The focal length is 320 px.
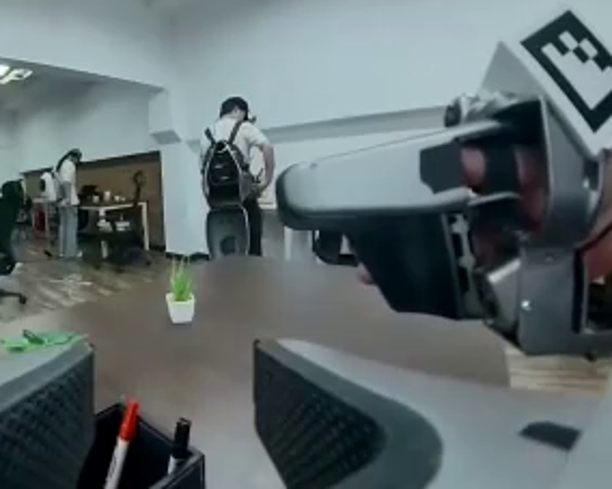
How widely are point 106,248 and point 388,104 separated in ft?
11.68

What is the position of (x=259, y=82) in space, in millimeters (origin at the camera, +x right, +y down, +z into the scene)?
(-372, -1571, 2947)

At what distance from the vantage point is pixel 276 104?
2.96 m

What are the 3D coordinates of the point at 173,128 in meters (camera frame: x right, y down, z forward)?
(-1.416, -1.294, 3.238)

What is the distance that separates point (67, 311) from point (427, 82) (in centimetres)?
285.4

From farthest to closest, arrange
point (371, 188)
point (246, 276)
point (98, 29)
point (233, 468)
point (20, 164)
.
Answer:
point (20, 164)
point (98, 29)
point (246, 276)
point (233, 468)
point (371, 188)

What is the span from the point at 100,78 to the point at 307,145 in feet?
7.17

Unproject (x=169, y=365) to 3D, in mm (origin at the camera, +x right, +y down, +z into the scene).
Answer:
(-198, 197, 475)

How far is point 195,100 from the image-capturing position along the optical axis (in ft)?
10.55

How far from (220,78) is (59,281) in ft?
9.26

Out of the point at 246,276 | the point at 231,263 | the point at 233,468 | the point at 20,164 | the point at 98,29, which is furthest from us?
the point at 20,164

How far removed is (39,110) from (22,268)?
278.0cm

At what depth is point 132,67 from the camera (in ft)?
8.71

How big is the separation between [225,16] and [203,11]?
1.044 ft

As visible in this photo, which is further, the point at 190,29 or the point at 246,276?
the point at 190,29

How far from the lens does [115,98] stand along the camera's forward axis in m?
3.63

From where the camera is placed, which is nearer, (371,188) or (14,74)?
(371,188)

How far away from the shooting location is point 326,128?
2.98 metres

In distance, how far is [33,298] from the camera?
87.81 inches

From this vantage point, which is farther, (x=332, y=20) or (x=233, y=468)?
(x=332, y=20)

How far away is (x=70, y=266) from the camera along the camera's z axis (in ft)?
10.61

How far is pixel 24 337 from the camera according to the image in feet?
1.05

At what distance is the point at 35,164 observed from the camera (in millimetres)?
3741
